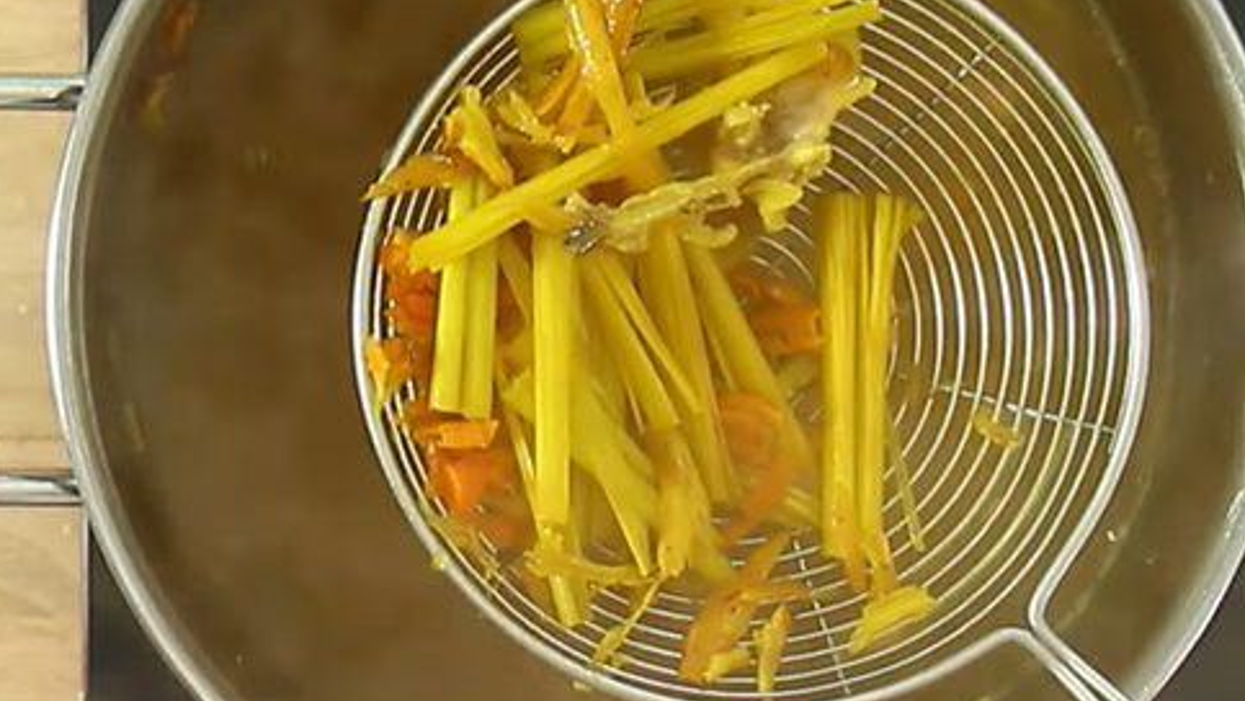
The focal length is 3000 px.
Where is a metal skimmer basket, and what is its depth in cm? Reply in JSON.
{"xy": [957, 359], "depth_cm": 72.6}
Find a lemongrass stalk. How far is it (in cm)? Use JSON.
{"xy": [609, 158], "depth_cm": 63.5}
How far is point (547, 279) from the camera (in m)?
0.648
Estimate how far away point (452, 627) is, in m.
0.708
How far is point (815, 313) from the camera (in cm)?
68.7
